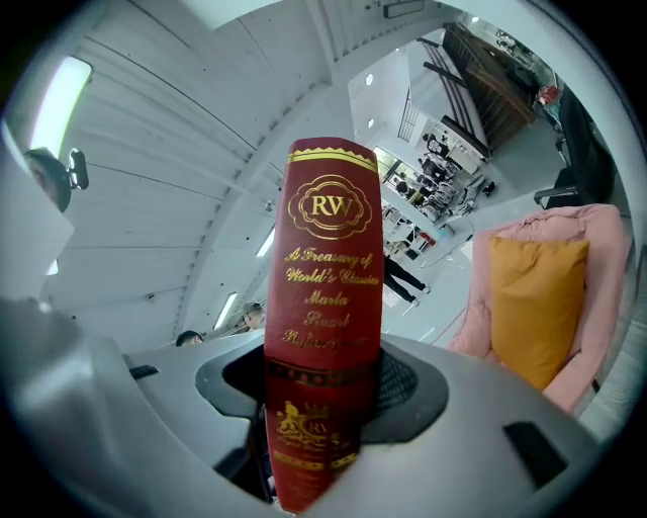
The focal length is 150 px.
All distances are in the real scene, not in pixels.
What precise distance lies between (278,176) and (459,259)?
10.019ft

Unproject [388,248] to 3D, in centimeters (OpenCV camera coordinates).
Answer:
(241.5, -27.9, 534.1)

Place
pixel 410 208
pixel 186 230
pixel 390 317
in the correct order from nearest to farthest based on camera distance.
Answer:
pixel 186 230 < pixel 390 317 < pixel 410 208

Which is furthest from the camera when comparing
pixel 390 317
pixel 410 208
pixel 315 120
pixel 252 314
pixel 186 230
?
pixel 410 208

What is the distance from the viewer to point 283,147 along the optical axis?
179.4cm

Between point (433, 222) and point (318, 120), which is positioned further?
point (433, 222)

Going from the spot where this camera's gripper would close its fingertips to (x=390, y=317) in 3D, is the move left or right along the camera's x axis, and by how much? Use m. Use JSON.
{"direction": "right", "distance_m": 1.312}

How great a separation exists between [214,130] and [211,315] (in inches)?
151.69

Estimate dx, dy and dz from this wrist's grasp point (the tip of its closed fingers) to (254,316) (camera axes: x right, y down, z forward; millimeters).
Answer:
(-596, 475, 1109)

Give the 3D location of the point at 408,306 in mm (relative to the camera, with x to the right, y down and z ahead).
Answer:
(1497, 875, 2382)

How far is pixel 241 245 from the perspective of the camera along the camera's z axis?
256.1 cm

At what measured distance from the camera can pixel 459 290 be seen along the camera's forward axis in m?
1.474

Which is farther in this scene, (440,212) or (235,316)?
(235,316)

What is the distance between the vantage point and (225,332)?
3.797 meters

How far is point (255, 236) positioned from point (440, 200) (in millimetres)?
4285

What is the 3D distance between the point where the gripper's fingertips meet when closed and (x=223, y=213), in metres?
2.050

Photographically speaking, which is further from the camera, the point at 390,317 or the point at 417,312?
the point at 390,317

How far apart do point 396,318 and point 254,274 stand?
3.416 meters

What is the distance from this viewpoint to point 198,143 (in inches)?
37.99

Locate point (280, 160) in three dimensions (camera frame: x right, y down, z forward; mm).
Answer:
(-613, -1376, 1939)

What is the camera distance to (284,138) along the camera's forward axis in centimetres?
146.2

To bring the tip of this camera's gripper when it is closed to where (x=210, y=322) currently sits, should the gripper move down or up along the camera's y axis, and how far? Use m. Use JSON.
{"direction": "down", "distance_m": 1.681}

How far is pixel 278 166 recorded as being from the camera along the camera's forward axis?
6.562 feet

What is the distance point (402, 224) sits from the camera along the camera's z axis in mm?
3629

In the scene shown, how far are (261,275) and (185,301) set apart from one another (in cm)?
207.0

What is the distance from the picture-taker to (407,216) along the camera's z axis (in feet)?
10.702

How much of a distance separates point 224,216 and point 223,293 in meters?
2.252
